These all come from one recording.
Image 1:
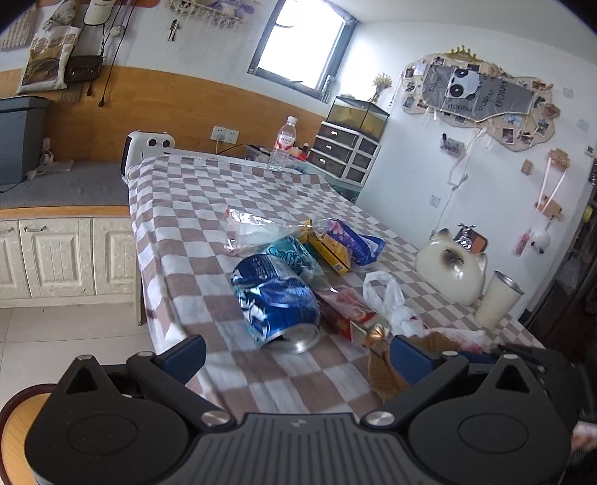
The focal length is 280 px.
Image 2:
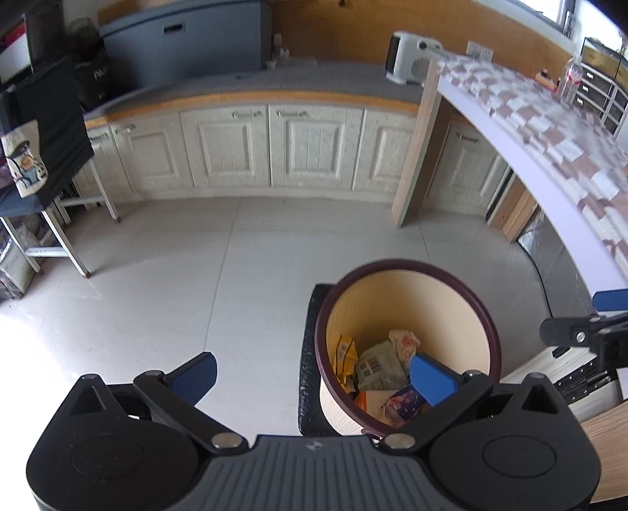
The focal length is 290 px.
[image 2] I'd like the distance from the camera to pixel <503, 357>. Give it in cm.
85.4 cm
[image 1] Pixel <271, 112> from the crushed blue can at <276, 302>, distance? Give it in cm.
169.4 cm
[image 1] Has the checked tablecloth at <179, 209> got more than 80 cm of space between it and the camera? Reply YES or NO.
NO
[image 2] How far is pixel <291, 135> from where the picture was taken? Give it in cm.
99.6 cm
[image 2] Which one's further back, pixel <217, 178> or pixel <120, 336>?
pixel <217, 178>
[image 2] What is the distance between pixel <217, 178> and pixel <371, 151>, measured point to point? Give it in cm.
65.2 cm
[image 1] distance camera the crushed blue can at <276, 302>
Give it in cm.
22.5 cm
